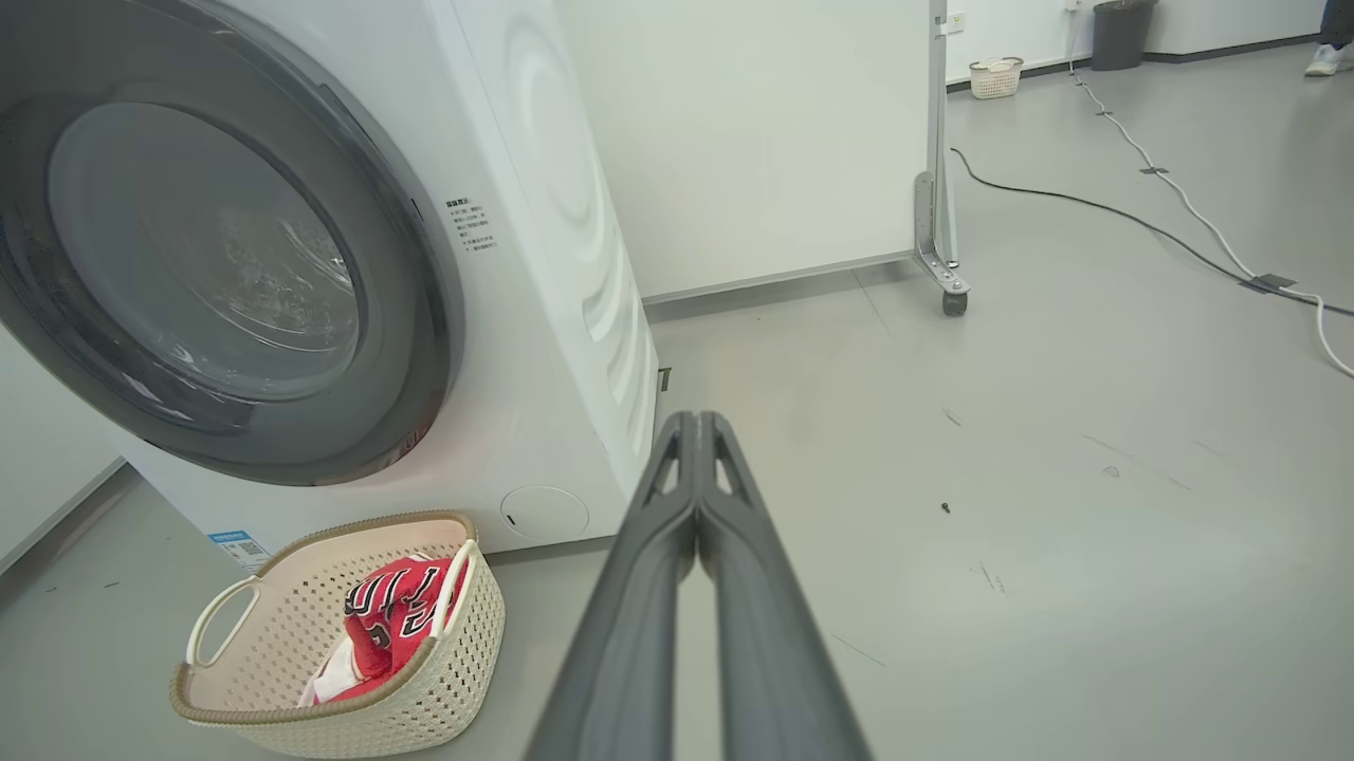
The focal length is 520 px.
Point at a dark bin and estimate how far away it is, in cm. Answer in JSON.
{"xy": [1121, 33], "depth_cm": 180.9}
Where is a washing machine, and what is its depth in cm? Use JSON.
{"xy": [317, 281], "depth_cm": 47.0}
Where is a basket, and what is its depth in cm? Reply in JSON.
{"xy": [237, 688], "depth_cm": 49.9}
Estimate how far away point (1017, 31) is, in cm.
204.5
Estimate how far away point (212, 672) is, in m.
0.486
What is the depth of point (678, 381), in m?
0.909
